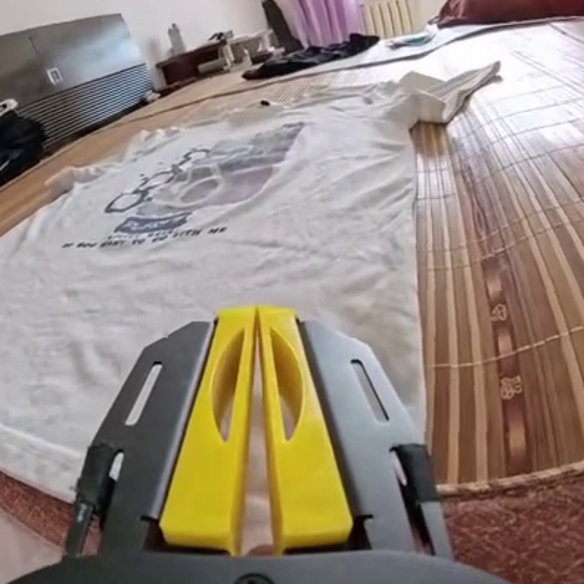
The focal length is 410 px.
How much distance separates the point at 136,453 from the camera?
72 mm

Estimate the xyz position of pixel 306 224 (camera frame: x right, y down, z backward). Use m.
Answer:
(0.012, -0.056, -0.343)

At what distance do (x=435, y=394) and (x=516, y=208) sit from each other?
15.6cm

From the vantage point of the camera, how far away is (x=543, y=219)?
229 millimetres

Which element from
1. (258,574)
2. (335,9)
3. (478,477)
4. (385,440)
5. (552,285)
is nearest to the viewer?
(258,574)

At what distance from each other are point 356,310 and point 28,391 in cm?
22.5

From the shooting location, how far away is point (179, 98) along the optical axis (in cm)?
153.6

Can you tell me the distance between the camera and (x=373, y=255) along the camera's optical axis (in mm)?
276

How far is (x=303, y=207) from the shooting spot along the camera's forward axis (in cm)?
37.4

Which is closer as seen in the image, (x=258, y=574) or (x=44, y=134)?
(x=258, y=574)

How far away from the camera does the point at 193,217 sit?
424mm

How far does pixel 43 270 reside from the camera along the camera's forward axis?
0.410m

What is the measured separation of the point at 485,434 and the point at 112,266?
350 millimetres

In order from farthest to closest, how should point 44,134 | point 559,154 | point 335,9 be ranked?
point 335,9 > point 44,134 > point 559,154

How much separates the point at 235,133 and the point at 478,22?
1100mm

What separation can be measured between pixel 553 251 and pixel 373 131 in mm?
358

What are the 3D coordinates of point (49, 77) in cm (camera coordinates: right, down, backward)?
(-119.3, -104.7, -164.9)

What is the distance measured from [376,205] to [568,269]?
17.7cm

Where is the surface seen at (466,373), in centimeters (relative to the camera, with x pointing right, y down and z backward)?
(7.8, 3.7, -17.6)

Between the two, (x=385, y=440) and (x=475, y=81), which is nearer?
(x=385, y=440)

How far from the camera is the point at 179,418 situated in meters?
0.080

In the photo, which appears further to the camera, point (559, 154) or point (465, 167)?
point (465, 167)

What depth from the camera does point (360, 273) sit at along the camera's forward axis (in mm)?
264
